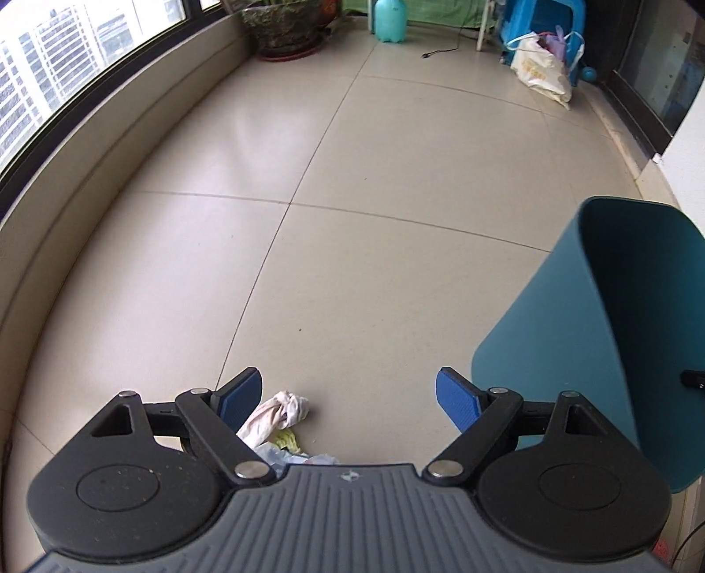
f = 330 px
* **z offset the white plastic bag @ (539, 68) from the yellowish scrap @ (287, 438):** 15 inches
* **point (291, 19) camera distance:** 31 inches
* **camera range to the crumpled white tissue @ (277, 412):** 15 inches
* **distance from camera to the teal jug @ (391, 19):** 36 inches
